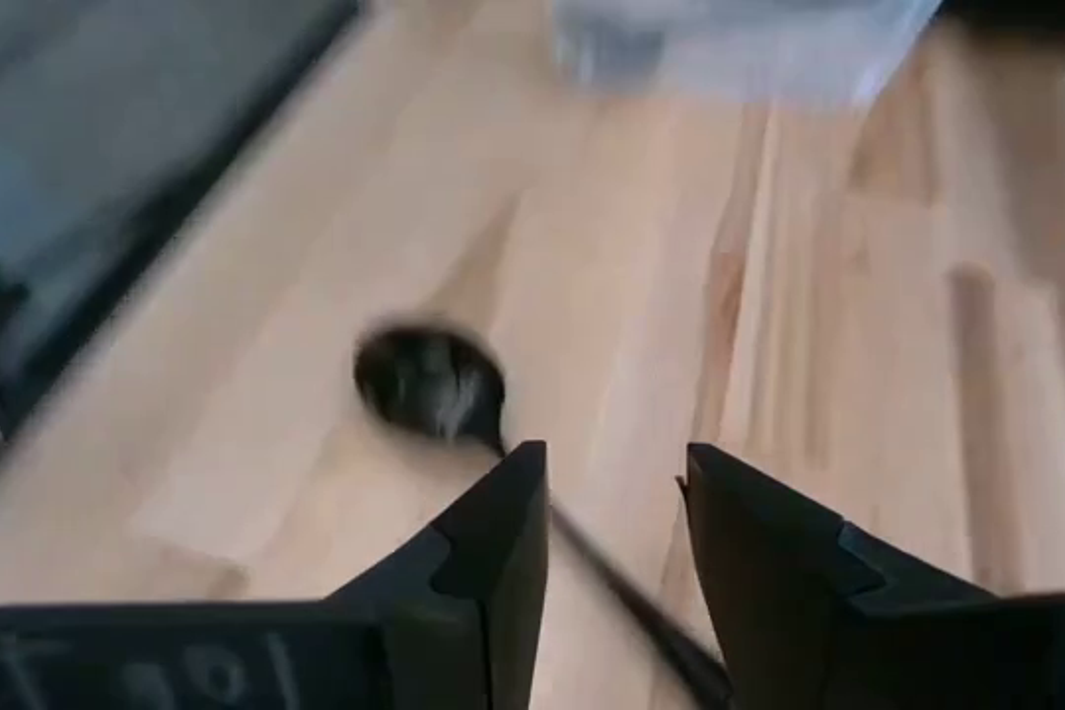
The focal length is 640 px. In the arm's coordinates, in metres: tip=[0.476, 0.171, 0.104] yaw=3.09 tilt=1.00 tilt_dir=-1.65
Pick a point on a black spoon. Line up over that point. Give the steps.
Black spoon: pixel (426, 375)
Where the gripper would land: (583, 621)
Error right in the image ≈ -0.054 m
Error up in the image ≈ 0.073 m
Image right, in the arm's axes = (cos(yaw), sin(yaw)) = (cos(3.09), sin(3.09)) = (-0.999, 0.052)
Image up, in the arm's axes = (-sin(yaw), cos(yaw)) = (-0.052, -0.999)
Move = error right × image right + error up × image up = -0.054 × (-0.999, 0.052) + 0.073 × (-0.052, -0.999) = (0.050, -0.076) m
New position = tip + move = (0.476, 0.171) + (0.050, -0.076) = (0.526, 0.095) m
Distance to move = √(0.050² + (-0.076)²) = 0.091 m
Lined up before the move (within 0.02 m)? 0.091 ≥ 0.02, so no
